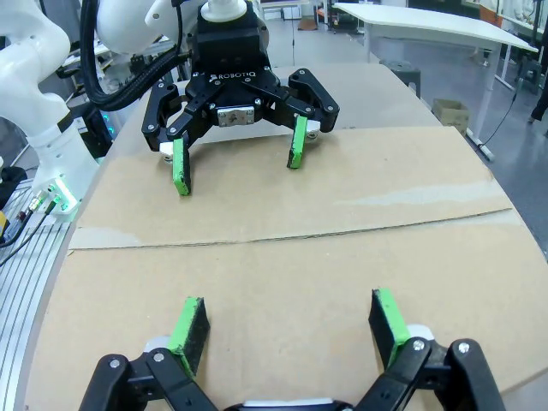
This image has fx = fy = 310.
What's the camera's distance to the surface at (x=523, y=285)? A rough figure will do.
about 14 centimeters
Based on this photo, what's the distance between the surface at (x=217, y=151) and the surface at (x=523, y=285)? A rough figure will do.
about 26 centimeters
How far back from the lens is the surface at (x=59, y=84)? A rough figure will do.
about 279 centimeters
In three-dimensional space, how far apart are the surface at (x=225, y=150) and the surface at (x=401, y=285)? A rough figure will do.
about 19 centimeters
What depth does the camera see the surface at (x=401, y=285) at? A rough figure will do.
about 15 centimeters
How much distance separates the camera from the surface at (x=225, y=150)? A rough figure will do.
about 27 centimeters
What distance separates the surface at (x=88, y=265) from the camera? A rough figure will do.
about 19 centimeters
